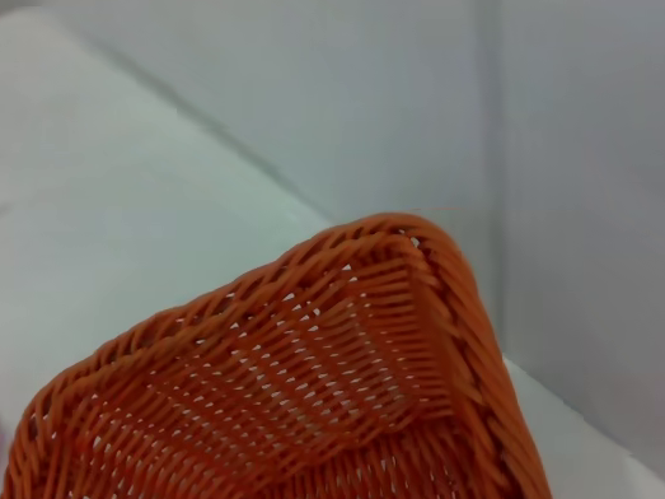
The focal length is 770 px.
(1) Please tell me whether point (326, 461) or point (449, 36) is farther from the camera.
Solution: Point (326, 461)
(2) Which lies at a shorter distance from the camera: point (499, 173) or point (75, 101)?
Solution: Point (499, 173)
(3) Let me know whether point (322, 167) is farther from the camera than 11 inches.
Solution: Yes
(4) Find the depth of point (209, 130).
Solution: 21.2 inches
